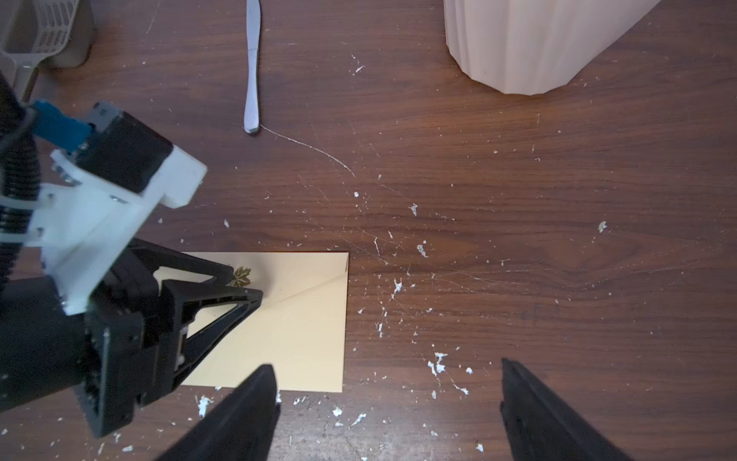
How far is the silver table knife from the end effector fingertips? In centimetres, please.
44.9 centimeters.
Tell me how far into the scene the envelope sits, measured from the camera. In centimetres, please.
24.2 centimeters.
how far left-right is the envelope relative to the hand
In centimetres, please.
Left: 8.0 centimeters.
